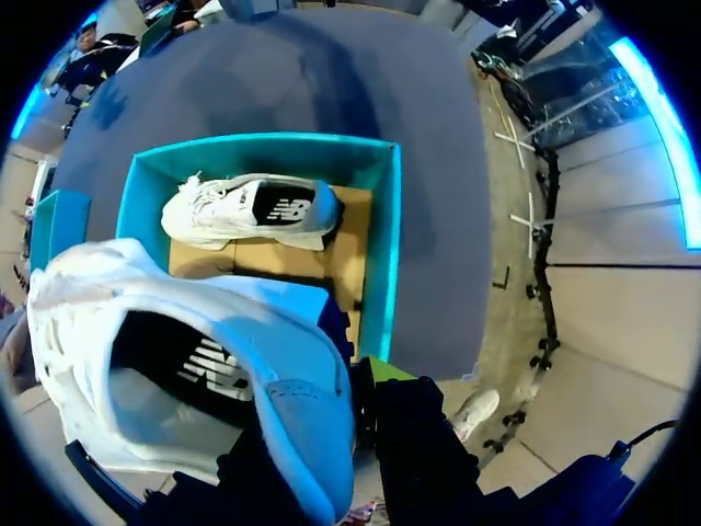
### How far away does the point at x=443, y=83 sit from the point where this was shot? Reply in plain English.
I'd estimate 37.5 centimeters.

### the point at x=459, y=140 or the point at x=271, y=189 nearer to camera
Reply in plain English.
The point at x=271, y=189 is nearer the lens.

### How far does the point at x=538, y=216 lie from the point of view of this shot? Reply in plain English.
It's roughly 123.2 centimeters from the lens.

### Tell me how far into the scene the point at x=347, y=69 sits, measured from the camera. Reply in plain English.
It's 35.9 centimeters away.

### What's the distance to the point at x=236, y=242 from the camera position? Reply in plain English.
Maybe 34.4 centimeters.

### what's the real distance the point at x=271, y=189 to the point at x=347, y=69
Reply in plain English.
Straight line: 33.8 centimeters.

### Estimate the distance from the camera to the point at x=296, y=114. Reply in plain English.
I'd estimate 35.3 centimeters.

